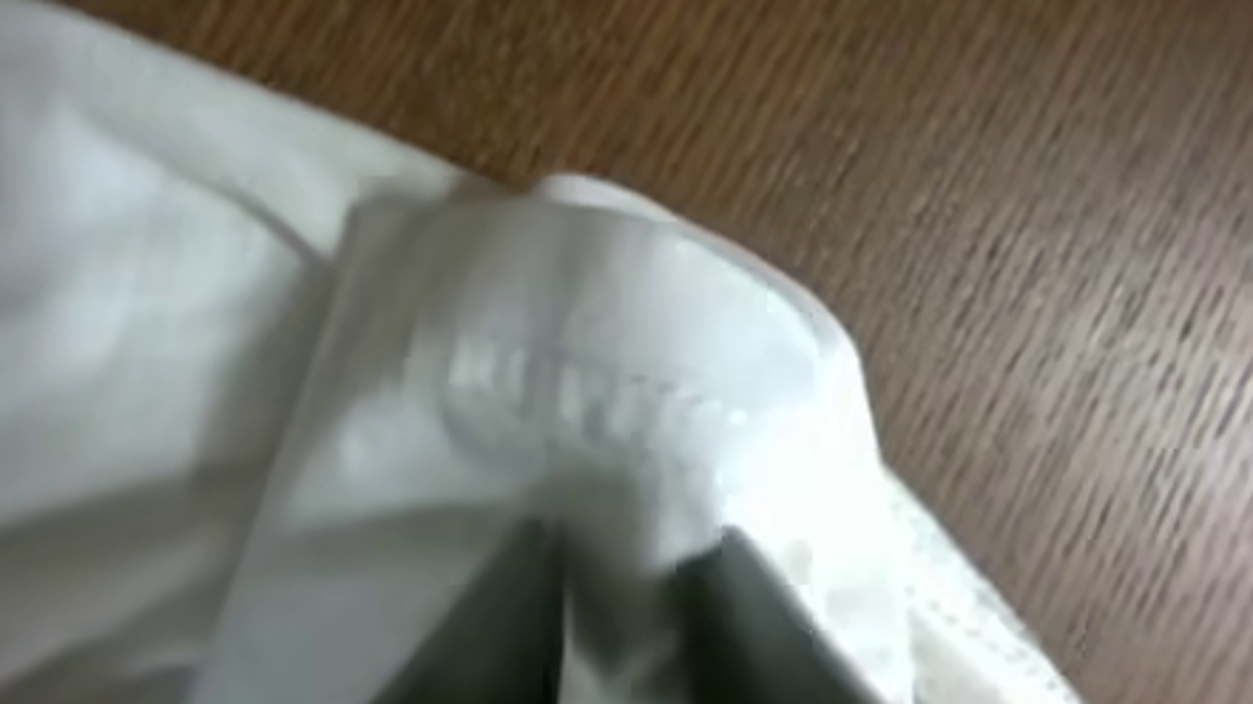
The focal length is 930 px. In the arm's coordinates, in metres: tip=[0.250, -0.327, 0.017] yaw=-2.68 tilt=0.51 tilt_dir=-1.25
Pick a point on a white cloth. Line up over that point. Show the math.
White cloth: pixel (171, 364)
Going straight down, the gripper lands at: (620, 565)
Error right in the picture ≈ -0.055 m
Error up in the picture ≈ 0.020 m
Picture right, in the arm's axes = (cos(yaw), sin(yaw)) = (cos(-2.68), sin(-2.68)) = (-0.895, -0.445)
Picture up, in the arm's axes = (-sin(yaw), cos(yaw)) = (0.445, -0.895)
Move = error right · picture right + error up · picture up = -0.055 · (-0.895, -0.445) + 0.020 · (0.445, -0.895) = (0.058, 0.007) m
New position = tip + move = (0.250, -0.327) + (0.058, 0.007) = (0.308, -0.320) m
Distance to move = √(0.058² + 0.007²) = 0.058 m
Already lined up (within 0.02 m)? 0.058 ≥ 0.02, so no
